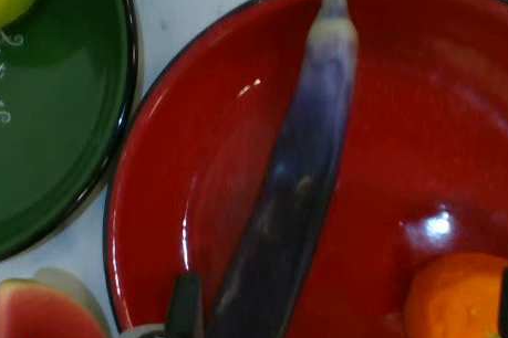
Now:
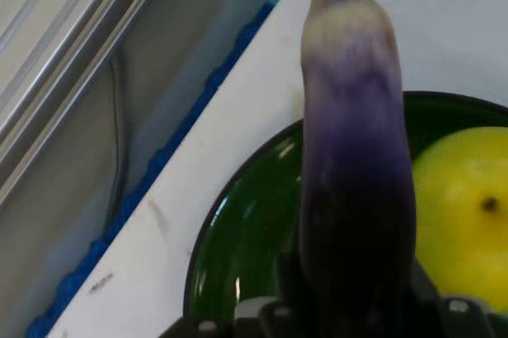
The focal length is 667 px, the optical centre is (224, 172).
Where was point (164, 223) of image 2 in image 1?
out of view
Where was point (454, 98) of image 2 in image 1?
out of view
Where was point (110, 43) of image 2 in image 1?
out of view
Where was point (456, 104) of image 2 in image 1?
out of view
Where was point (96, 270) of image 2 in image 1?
out of view
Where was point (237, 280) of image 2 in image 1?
out of view
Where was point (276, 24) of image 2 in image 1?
out of view
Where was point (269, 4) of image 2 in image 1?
out of view
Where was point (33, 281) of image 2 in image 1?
out of view
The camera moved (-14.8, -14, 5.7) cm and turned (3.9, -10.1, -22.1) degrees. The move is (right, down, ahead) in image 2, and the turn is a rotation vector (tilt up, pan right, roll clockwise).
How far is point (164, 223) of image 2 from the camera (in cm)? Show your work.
In image 1: out of view, so can't triangulate
Depth by eye ≈ 40.8 cm
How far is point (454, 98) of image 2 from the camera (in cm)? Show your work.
In image 1: out of view, so can't triangulate
Depth by eye ≈ 33.6 cm
